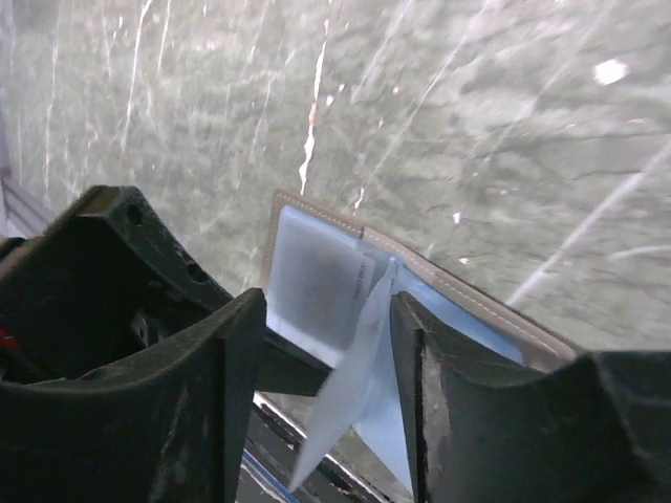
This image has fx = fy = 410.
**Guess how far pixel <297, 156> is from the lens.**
21.3 cm

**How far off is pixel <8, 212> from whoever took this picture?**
57.7 cm

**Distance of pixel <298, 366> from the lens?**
17.6 cm

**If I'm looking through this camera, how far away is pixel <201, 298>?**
16.1 cm

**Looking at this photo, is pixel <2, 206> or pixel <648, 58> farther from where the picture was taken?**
pixel <2, 206>

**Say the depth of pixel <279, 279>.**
22.5 cm

